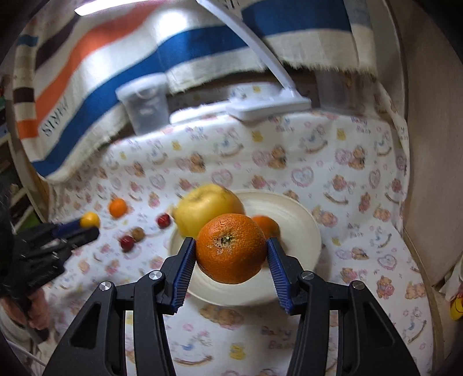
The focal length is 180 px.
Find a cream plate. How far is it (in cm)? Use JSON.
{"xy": [301, 240], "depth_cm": 21.2}
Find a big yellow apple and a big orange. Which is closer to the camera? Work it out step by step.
Big yellow apple: pixel (209, 201), depth ≈ 19.8 cm
Big orange: pixel (230, 243), depth ≈ 10.5 cm
Comparison: 10.5 < 19.8
Closer: big orange
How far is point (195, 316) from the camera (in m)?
0.157
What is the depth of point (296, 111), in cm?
23.6
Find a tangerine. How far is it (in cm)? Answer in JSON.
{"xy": [118, 206], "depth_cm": 32.4}
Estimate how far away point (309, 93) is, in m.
0.287
